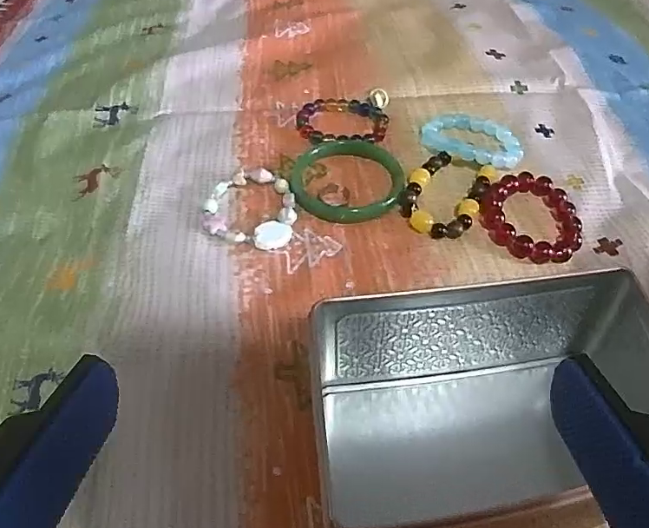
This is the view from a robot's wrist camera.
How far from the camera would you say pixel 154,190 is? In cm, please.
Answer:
33.2 centimeters.
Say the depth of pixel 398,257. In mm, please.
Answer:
299 millimeters.
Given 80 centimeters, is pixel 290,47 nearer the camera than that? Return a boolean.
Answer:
True
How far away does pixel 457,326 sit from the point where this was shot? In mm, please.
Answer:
215 millimeters.
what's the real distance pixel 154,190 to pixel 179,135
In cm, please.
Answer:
6.1 centimeters.
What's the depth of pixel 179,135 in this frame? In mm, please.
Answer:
371 millimeters.
